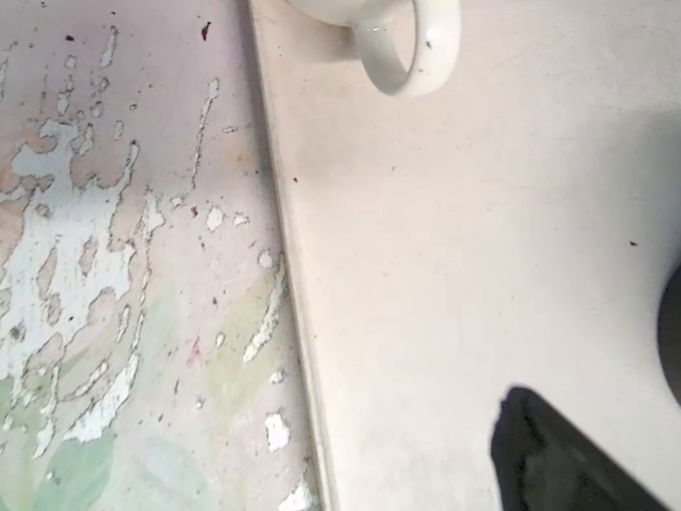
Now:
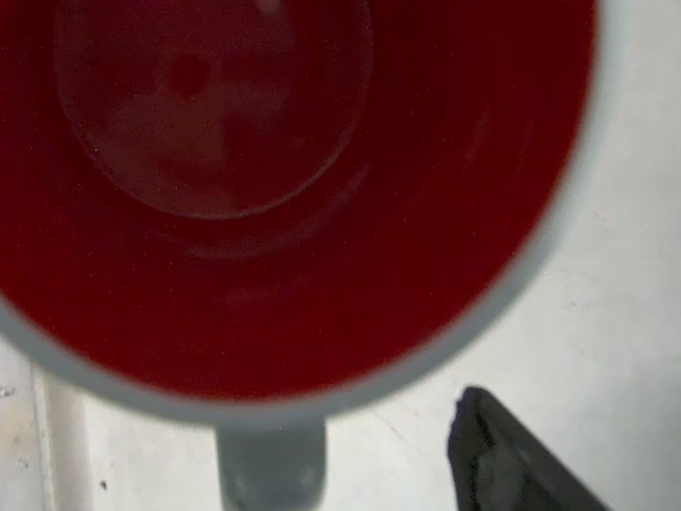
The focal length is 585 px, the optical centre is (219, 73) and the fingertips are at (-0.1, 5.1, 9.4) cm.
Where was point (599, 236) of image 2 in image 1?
[557, 37]
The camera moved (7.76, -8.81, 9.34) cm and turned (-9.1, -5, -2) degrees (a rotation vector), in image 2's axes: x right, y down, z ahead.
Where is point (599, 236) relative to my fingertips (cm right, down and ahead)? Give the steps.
In image 1: (557, 37)
Lens distortion: small
Corrected for the turn = (557, 37) rotated by (9.1, 5, 2) degrees = (640, -49)
Shift in y = -49 - 236 = -285 px
Pixels from centre = -49 - 73 = -122 px
Depth = (focal length * move down - pixels from centre * move ahead) / shift = (585 * (-8.81) - (-122) * 9.34) / (-285) = (-5153.85 - (-1139.48)) / (-285) = -4014.37 / (-285) = 14.1 cm
Right of the camera ≈ 9.2 cm
Down from the camera ≈ 3.7 cm
Offset = (right, down, depth) - fingertips = (9.2, 3.7, 14.1) - (-0.1, 5.1, 9.4) = (9.3, -1.4, 4.7) cm
Between the fingers? no
